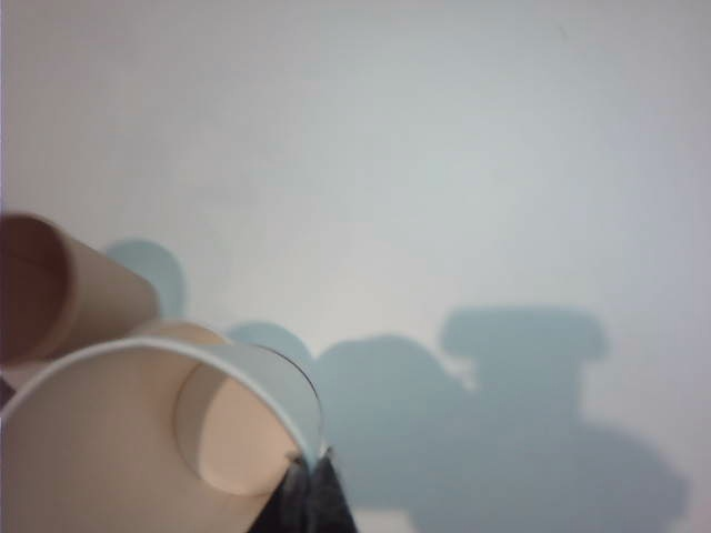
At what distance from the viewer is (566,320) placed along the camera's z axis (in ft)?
0.966

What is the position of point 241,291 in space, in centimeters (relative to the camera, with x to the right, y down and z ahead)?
(-7.8, 1.7, 32.8)

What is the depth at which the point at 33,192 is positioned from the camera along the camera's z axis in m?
0.366

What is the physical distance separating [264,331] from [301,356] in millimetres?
29

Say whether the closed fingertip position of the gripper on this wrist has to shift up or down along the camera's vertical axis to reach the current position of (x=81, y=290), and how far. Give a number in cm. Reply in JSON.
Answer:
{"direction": "up", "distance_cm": 2.5}

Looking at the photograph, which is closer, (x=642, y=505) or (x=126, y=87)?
(x=642, y=505)

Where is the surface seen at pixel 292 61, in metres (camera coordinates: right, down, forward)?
(-0.048, -0.142, 0.354)

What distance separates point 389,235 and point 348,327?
63 millimetres

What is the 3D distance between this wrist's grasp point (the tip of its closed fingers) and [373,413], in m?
0.212

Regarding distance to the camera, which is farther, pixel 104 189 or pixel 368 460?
pixel 104 189

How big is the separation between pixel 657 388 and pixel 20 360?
333 millimetres

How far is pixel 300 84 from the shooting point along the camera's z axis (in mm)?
350

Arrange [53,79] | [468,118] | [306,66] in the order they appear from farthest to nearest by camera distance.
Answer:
[53,79]
[306,66]
[468,118]

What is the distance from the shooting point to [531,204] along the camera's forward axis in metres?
0.310

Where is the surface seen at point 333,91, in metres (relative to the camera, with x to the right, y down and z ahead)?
(-0.019, -0.118, 0.345)

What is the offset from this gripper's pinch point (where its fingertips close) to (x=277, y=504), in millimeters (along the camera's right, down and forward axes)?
(-5, 1, -15)

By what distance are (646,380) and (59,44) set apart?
18.35 inches

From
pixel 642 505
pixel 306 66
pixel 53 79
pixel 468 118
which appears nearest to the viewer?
pixel 642 505

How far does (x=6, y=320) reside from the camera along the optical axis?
0.276 metres

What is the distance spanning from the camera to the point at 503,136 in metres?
0.321

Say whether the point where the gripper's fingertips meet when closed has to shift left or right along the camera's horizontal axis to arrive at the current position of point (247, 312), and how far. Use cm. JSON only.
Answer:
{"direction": "left", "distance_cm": 6.5}

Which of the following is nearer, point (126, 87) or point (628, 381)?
point (628, 381)

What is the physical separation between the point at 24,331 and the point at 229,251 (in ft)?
0.398

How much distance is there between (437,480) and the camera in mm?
288

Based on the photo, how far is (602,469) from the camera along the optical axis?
0.908ft

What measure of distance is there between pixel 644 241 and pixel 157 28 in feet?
1.196

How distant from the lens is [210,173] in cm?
34.8
